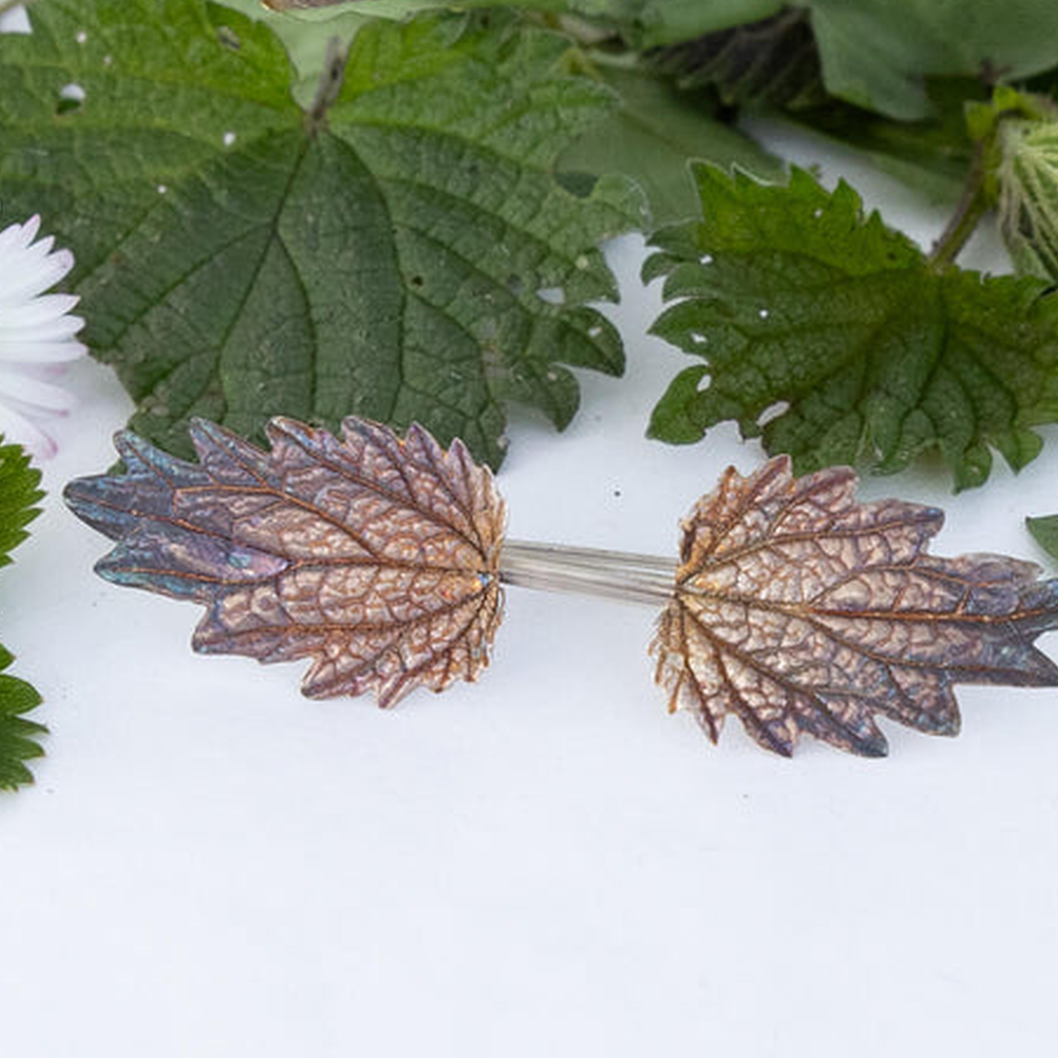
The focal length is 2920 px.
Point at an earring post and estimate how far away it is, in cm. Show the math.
Pixel: (588, 572)
Edges: (501, 560), (673, 581)
Apparent span = √((673 - 501)² + (581 - 560)²) = 173 px
Physical span ≈ 1.0 cm
Depth = focal length × physical span / apparent span = 2920 × 1.0 / 173 = 16.9 cm
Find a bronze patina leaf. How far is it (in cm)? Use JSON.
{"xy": [845, 612], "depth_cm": 17.0}
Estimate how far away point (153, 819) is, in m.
0.167
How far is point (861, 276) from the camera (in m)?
0.190
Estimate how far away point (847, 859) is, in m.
0.165
